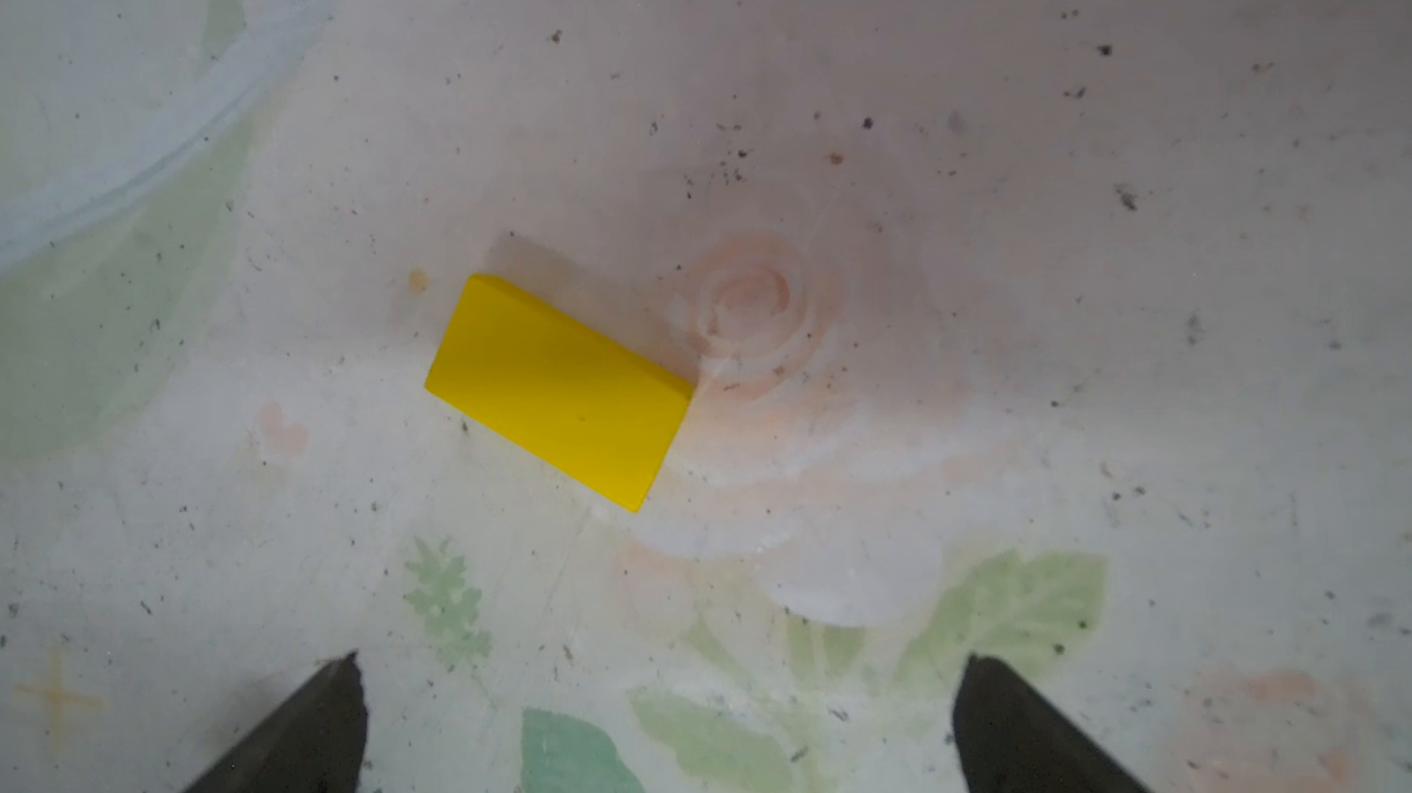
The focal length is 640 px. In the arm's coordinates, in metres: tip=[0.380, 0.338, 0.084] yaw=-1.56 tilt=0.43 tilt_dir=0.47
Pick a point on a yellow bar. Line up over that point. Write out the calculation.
Yellow bar: pixel (562, 390)
Spot straight below the gripper: (709, 520)
Offset right in the picture ≈ -0.034 m
Offset up in the picture ≈ 0.032 m
Picture right, in the arm's axes = (cos(yaw), sin(yaw)) = (cos(-1.56), sin(-1.56)) = (0.011, -1.000)
Picture up, in the arm's axes = (-sin(yaw), cos(yaw)) = (1.000, 0.011)
Move = offset right * picture right + offset up * picture up = -0.034 * (0.011, -1.000) + 0.032 * (1.000, 0.011) = (0.032, 0.034) m
New position = tip + move = (0.380, 0.338) + (0.032, 0.034) = (0.412, 0.372) m
Distance to move = sqrt(0.032^2 + 0.034^2) = 0.047 m
Lined up to begin with (within 0.02 m)? 0.047 >= 0.02, so no
